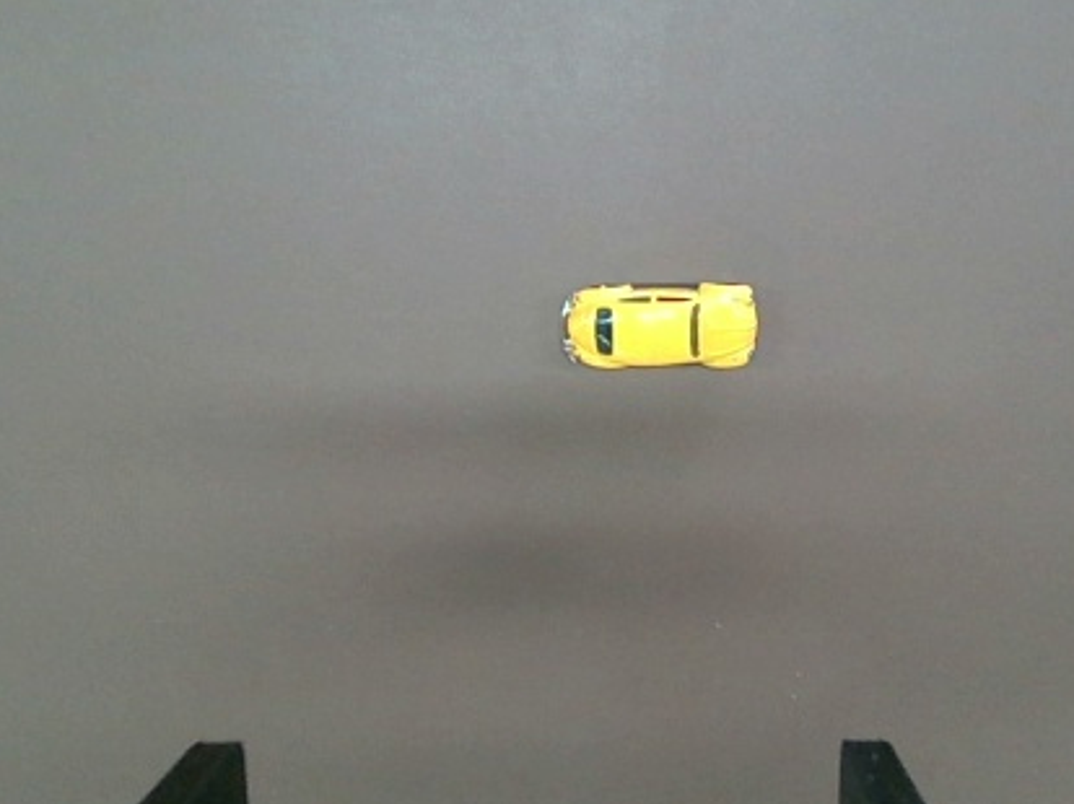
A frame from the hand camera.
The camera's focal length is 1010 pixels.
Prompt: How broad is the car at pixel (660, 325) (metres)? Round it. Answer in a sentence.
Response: The car at pixel (660, 325) is roughly 0.04m across.

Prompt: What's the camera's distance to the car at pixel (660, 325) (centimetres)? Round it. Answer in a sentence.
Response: From the viewpoint of this photo, the car at pixel (660, 325) is 55cm away.

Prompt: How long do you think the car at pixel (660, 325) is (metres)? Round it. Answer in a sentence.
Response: The overall length of the car at pixel (660, 325) works out to 0.11m.

